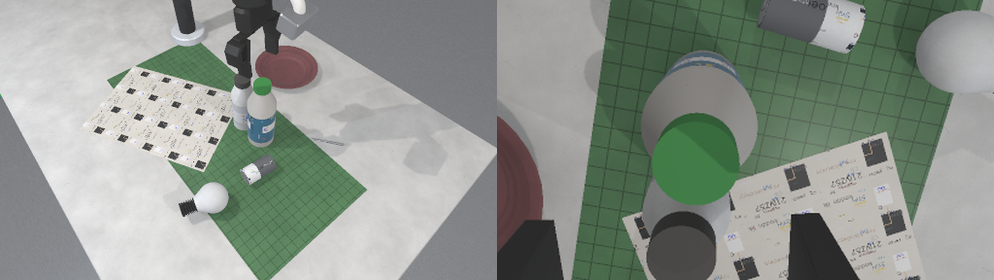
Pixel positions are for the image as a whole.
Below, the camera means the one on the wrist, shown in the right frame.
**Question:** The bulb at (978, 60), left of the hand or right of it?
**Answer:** Right.

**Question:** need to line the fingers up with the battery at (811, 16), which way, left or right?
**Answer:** Right.

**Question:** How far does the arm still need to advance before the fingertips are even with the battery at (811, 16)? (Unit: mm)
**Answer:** 160 mm.

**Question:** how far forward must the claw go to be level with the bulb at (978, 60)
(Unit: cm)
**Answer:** 13.8 cm.

